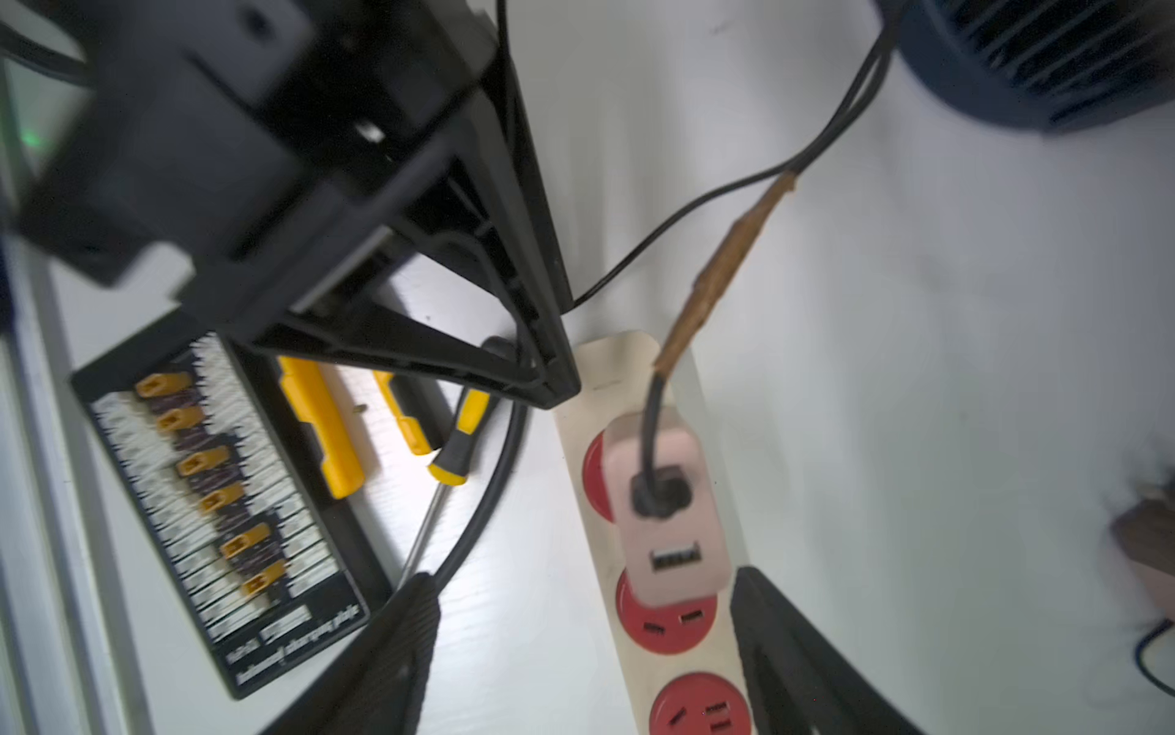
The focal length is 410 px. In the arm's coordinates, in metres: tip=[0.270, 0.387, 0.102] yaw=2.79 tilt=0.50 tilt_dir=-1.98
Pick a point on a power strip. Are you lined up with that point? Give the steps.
Power strip: pixel (687, 685)
Going straight down, the gripper lands at: (579, 510)
Offset right in the image ≈ 0.040 m
Offset up in the image ≈ -0.060 m
Image right, in the arm's axes = (cos(yaw), sin(yaw)) = (cos(2.79), sin(2.79)) = (-0.939, 0.344)
Image up, in the arm's axes = (-sin(yaw), cos(yaw)) = (-0.344, -0.939)
Move = offset right * image right + offset up * image up = 0.040 * (-0.939, 0.344) + (-0.060) * (-0.344, -0.939) = (-0.017, 0.070) m
New position = tip + move = (0.270, 0.387) + (-0.017, 0.070) = (0.253, 0.457) m
Distance to move = sqrt((-0.017)^2 + 0.070^2) = 0.072 m
Lined up (within 0.02 m)? 0.072 >= 0.02, so no
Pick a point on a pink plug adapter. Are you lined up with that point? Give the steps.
Pink plug adapter: pixel (675, 549)
Going straight down, the gripper lands at: (579, 510)
Offset right in the image ≈ 0.023 m
Offset up in the image ≈ 0.006 m (as if seen from straight overhead; perspective puts the point's pixel below the landing spot)
Image right, in the arm's axes = (cos(yaw), sin(yaw)) = (cos(2.79), sin(2.79)) = (-0.939, 0.344)
Image up, in the arm's axes = (-sin(yaw), cos(yaw)) = (-0.344, -0.939)
Move = offset right * image right + offset up * image up = 0.023 * (-0.939, 0.344) + 0.006 * (-0.344, -0.939) = (-0.024, 0.002) m
New position = tip + move = (0.270, 0.387) + (-0.024, 0.002) = (0.246, 0.389) m
Distance to move = sqrt((-0.024)^2 + 0.002^2) = 0.024 m
Lined up (within 0.02 m)? 0.024 >= 0.02, so no
